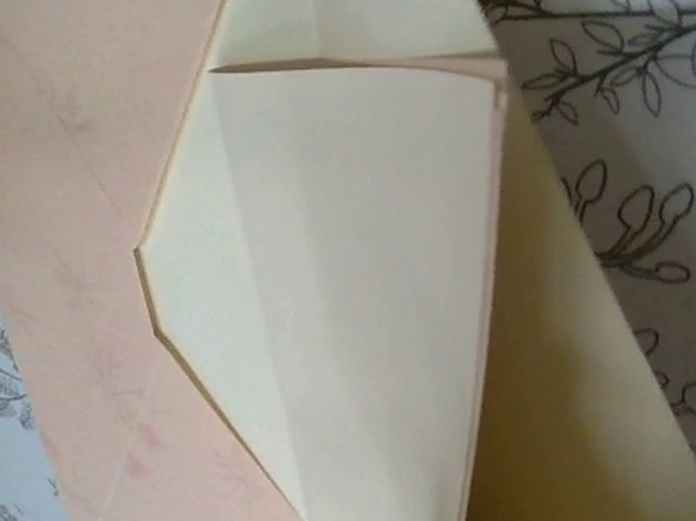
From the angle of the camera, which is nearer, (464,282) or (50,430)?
(464,282)

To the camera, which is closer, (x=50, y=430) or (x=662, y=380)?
(x=662, y=380)

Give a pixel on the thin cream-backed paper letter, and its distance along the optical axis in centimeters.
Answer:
[338, 305], 10.1 centimeters

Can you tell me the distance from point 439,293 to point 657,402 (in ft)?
0.091

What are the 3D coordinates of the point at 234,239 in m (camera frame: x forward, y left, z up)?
(0.115, 0.018, 0.003)

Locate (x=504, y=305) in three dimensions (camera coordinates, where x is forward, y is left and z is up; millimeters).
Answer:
(80, -18, -5)

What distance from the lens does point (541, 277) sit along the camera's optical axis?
77 mm

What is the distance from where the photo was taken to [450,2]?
0.250 ft

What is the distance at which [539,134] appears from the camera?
3.01 inches

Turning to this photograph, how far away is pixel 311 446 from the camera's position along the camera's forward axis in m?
0.120

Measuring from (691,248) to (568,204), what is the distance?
0.014m

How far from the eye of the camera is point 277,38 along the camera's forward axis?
3.74 inches

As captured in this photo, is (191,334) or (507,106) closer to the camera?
(507,106)

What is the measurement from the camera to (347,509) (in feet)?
0.381

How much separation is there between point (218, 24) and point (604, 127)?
0.056 m

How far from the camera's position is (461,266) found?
7.9 centimetres

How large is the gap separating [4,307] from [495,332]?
142 mm

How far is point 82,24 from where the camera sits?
0.121 m
